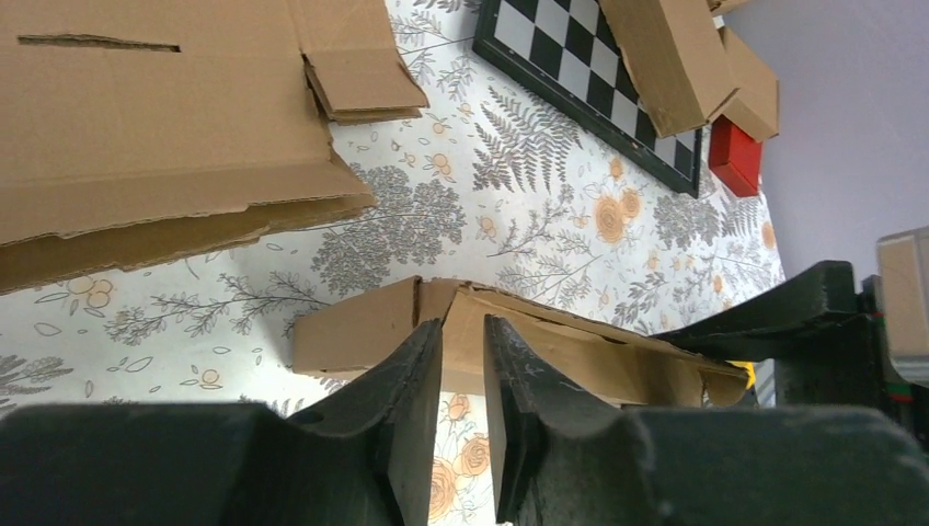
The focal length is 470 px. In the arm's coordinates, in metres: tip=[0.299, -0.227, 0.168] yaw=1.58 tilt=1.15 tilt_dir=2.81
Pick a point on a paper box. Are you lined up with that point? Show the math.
Paper box: pixel (169, 156)
Where the gripper would land, going straight down: (363, 331)
Offset right in the picture ≈ -0.076 m
Offset up in the picture ≈ 0.081 m
Picture right, in the arm's axes = (cos(yaw), sin(yaw)) = (cos(1.58), sin(1.58)) = (-0.009, 1.000)
Picture up, in the arm's axes = (-sin(yaw), cos(yaw)) = (-1.000, -0.009)
Move = offset right · picture right + offset up · picture up = -0.076 · (-0.009, 1.000) + 0.081 · (-1.000, -0.009) = (-0.080, -0.077) m
New position = tip + move = (0.299, -0.227) + (-0.080, -0.077) = (0.219, -0.304) m
Distance to move = √((-0.080)² + (-0.077)²) = 0.111 m
Lined up (within 0.02 m)? 0.111 ≥ 0.02, so no
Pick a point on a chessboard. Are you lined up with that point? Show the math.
Chessboard: pixel (543, 38)
Where the gripper would land, going straight down: (363, 331)
Offset right in the picture ≈ 0.175 m
Offset up in the picture ≈ 0.247 m
Picture right, in the arm's axes = (cos(yaw), sin(yaw)) = (cos(1.58), sin(1.58)) = (-0.009, 1.000)
Picture up, in the arm's axes = (-sin(yaw), cos(yaw)) = (-1.000, -0.009)
Move = offset right · picture right + offset up · picture up = 0.175 · (-0.009, 1.000) + 0.247 · (-1.000, -0.009) = (-0.249, 0.173) m
New position = tip + move = (0.299, -0.227) + (-0.249, 0.173) = (0.050, -0.054) m
Distance to move = √((-0.249)² + 0.173²) = 0.303 m
Lined up (within 0.02 m)? 0.303 ≥ 0.02, so no
